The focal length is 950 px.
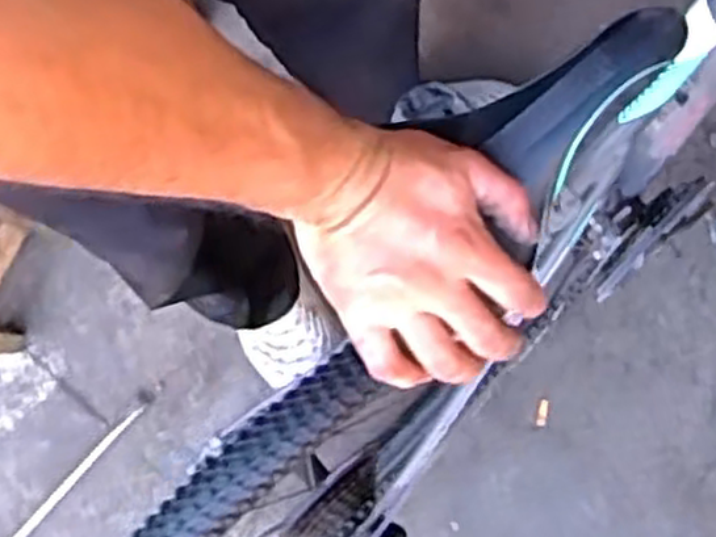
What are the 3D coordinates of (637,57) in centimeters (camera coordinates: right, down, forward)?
(16.1, -12.2, 52.0)

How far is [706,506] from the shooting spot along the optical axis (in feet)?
3.879

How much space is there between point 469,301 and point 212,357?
35.41 inches

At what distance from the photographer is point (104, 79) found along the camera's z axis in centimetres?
33.9

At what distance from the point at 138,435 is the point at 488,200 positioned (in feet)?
3.177

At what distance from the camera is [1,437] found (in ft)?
4.687

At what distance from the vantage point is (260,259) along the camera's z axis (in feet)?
4.056

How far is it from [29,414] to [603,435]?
30.47 inches

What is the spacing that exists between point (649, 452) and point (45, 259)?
0.880 metres

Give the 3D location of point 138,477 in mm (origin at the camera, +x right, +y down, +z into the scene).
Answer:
(-273, 265, 1367)

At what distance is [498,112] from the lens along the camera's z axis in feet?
1.803

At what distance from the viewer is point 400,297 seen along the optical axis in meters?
0.502

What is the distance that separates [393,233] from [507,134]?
0.099 meters

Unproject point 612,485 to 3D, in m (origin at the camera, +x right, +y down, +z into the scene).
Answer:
(0.328, 0.277, 1.215)

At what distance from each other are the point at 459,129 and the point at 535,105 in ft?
0.154

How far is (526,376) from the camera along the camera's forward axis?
4.100 feet

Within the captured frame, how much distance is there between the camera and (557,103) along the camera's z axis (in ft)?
1.767

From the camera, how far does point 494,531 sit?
4.060 feet

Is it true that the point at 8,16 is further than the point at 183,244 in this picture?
No
